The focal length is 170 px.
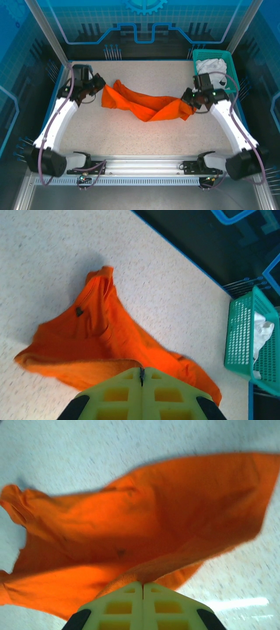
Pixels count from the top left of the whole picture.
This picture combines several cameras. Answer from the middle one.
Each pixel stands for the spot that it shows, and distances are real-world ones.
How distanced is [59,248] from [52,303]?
111 mm

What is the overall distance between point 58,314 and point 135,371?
273 millimetres

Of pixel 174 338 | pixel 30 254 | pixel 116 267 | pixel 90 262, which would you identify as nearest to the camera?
pixel 30 254

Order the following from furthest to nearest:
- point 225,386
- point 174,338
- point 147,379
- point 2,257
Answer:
1. point 225,386
2. point 174,338
3. point 2,257
4. point 147,379

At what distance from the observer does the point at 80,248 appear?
0.357m

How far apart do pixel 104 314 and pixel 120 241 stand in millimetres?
208

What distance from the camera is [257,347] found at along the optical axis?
0.685 m

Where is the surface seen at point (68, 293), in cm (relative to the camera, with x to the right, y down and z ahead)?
(-13.9, -4.1, 32.8)

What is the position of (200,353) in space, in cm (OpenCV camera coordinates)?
(19.2, 12.4, 54.1)

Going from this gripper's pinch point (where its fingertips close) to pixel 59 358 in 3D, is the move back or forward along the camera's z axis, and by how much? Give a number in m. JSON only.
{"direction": "forward", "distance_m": 0.191}

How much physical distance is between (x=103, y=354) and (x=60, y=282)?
0.162 m

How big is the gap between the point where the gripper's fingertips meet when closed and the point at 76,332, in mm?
252

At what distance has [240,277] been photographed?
2.102 ft

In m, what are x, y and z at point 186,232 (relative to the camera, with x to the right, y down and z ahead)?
(0.143, -0.249, 0.512)

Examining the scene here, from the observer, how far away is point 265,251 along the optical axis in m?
0.511

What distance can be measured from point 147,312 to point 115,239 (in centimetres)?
19.6

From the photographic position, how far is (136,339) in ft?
1.236

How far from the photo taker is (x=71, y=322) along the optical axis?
315 millimetres

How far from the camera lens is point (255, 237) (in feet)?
1.567

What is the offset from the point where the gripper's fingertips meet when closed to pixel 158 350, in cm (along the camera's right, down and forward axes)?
(4.4, 5.2, 32.3)

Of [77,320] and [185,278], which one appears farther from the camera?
[185,278]

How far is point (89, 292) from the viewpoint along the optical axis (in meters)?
0.317

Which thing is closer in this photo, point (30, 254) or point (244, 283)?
point (30, 254)

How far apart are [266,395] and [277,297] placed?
406 mm

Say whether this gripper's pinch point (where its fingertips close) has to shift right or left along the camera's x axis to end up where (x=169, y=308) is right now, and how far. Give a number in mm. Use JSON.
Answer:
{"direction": "right", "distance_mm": 82}

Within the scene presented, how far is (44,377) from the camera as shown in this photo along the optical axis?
0.930ft

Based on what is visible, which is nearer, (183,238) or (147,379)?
(147,379)
